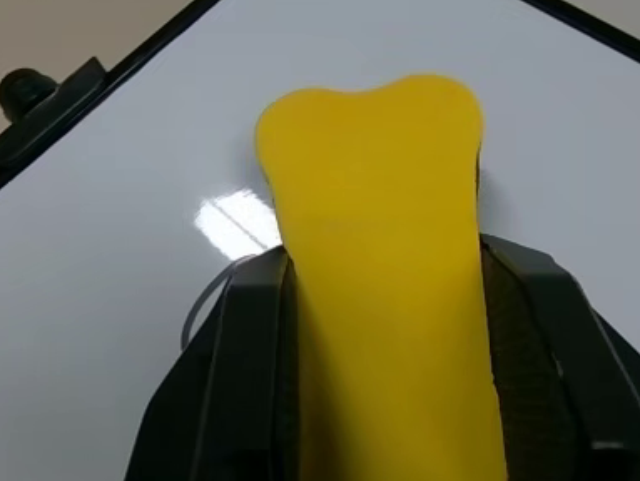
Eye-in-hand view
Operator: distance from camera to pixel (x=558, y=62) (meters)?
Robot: Depth: 0.128 meters.
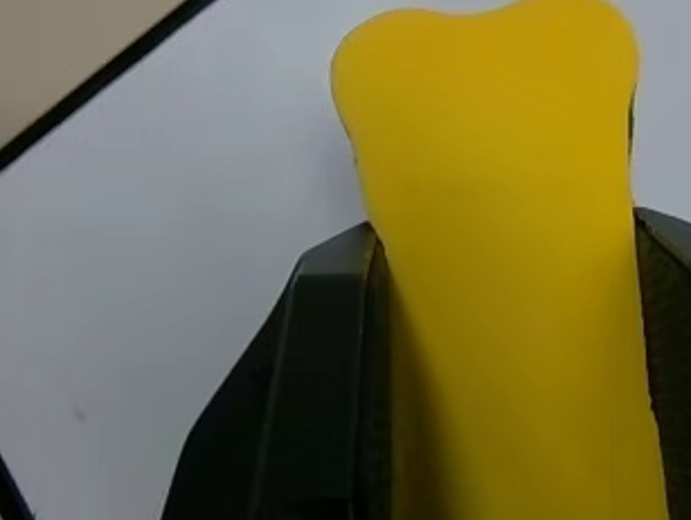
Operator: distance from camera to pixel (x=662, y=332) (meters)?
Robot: Depth: 0.085 meters.
